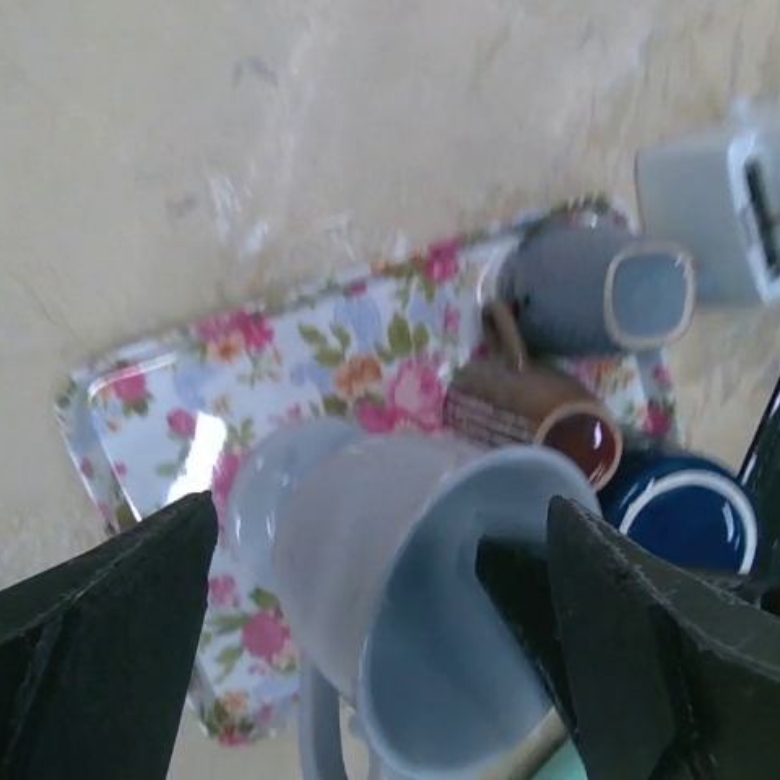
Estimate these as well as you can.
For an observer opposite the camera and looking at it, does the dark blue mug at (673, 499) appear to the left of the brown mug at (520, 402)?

Yes

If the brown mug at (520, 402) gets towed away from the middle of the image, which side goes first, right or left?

Right

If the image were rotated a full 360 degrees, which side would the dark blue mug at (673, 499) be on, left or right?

Right

